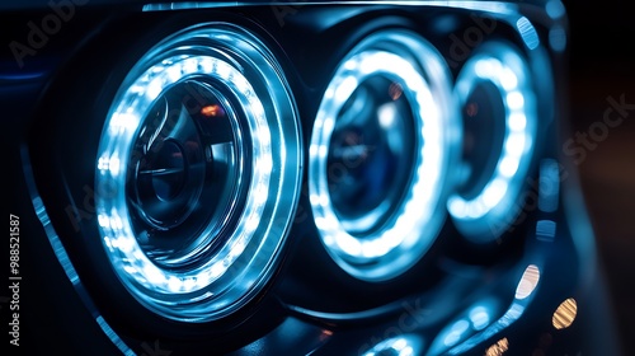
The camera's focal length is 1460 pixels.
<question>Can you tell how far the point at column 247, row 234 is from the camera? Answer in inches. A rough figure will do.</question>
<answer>25</answer>
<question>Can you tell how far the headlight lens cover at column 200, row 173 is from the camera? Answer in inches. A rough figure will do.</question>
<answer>25</answer>
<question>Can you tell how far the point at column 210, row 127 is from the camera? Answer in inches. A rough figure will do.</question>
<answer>25</answer>
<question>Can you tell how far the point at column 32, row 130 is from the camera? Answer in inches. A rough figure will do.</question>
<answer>20</answer>
